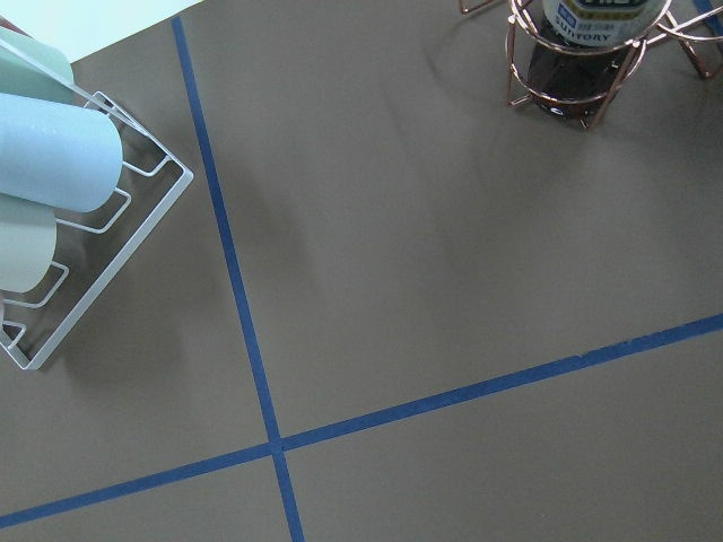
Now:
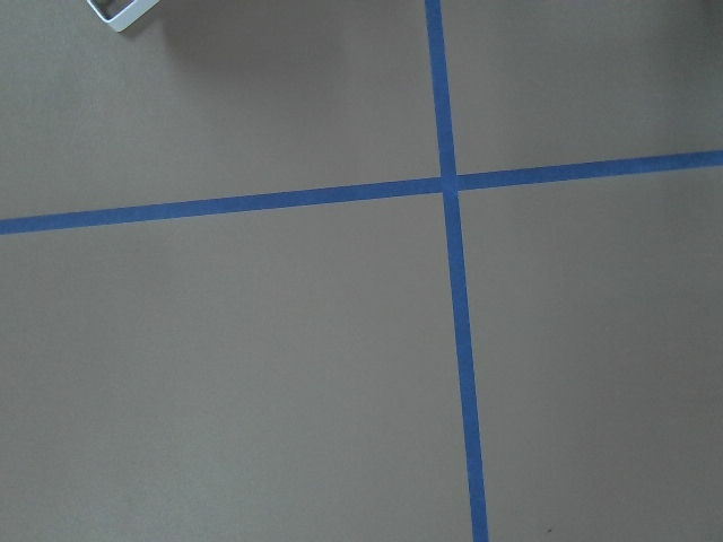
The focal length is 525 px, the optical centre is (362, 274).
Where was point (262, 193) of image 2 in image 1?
[140, 477]
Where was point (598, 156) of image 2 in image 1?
[389, 403]
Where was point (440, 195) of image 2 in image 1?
[270, 458]
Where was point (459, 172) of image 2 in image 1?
[282, 435]
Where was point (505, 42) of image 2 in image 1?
[299, 323]
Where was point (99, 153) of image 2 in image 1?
[30, 461]
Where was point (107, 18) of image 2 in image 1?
[27, 363]
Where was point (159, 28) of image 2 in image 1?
[63, 358]
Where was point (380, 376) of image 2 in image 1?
out of view
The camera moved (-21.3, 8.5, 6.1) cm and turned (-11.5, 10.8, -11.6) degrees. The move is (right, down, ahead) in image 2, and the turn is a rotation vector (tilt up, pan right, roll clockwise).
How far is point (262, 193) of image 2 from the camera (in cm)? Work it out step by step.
Same point in image 1: (140, 477)
Lens distortion: small
With the camera's turn undone = (140, 477) rotated by (11.5, -10.8, 11.6) degrees = (-2, 318)
Shift in x = -2 - 262 = -264 px
Pixels from centre = -2 - 362 = -364 px
Depth = (focal length * move right - pixels from centre * move ahead) / shift = (525 * (-21.3) - (-364) * 6.1) / (-264) = (-11182.5 - (-2220.4)) / (-264) = -8962.1 / (-264) = 33.9 cm
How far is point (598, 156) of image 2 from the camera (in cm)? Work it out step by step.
Same point in image 1: (389, 403)
Lens distortion: small
With the camera's turn undone = (389, 403) rotated by (11.5, -10.8, 11.6) degrees = (275, 289)
Shift in x = 275 - 598 = -323 px
Pixels from centre = 275 - 362 = -87 px
Depth = (focal length * move right - pixels from centre * move ahead) / shift = (525 * (-21.3) - (-87) * 6.1) / (-323) = (-11182.5 - (-530.7)) / (-323) = -10651.8 / (-323) = 33.0 cm
